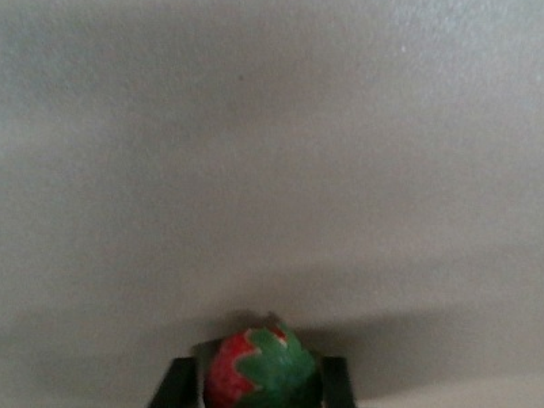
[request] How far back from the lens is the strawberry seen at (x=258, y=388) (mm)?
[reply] about 138mm
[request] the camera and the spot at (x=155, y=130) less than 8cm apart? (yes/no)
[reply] no
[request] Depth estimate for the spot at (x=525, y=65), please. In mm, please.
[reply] about 124mm
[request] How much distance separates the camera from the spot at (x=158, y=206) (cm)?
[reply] about 14.1cm
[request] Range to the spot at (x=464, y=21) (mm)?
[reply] about 122mm
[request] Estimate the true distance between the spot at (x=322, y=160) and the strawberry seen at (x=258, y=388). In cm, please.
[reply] about 6.2cm
